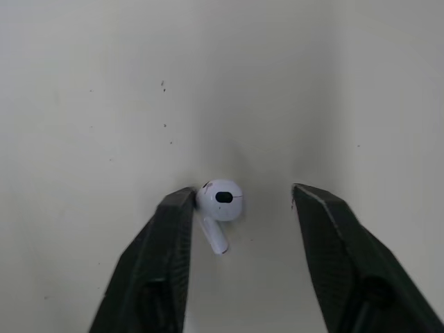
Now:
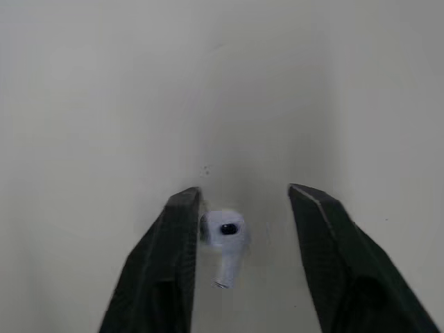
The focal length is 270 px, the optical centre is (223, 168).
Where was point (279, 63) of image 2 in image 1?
out of view
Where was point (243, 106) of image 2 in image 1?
out of view
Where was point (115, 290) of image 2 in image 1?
on the gripper
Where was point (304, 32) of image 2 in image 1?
out of view
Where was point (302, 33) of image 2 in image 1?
out of view
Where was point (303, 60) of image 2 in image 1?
out of view
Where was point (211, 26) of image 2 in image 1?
out of view
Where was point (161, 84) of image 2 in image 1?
out of view
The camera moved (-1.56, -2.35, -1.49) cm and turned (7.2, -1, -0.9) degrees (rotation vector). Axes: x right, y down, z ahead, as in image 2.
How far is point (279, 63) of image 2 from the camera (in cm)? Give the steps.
In image 1: out of view, so can't triangulate
Depth by eye ≈ 9.7 cm
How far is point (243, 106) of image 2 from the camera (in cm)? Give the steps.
In image 1: out of view, so can't triangulate
Depth by eye ≈ 9.9 cm
